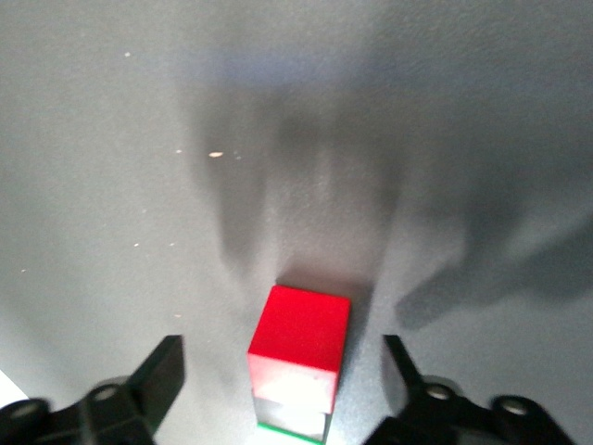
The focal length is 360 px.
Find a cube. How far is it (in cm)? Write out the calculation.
Pixel: (295, 351)
Endpoints: (247, 354), (339, 370)
Apparent size = sqrt((339 - 247)^2 + (370 - 354)^2) = 93 px
Physical size: about 3.4 cm
Depth = focal length * physical size / apparent size = 360 * 3.4 / 93 = 13.2 cm
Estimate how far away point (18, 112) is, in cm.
13.9
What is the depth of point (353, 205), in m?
0.120
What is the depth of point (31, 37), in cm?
11.7
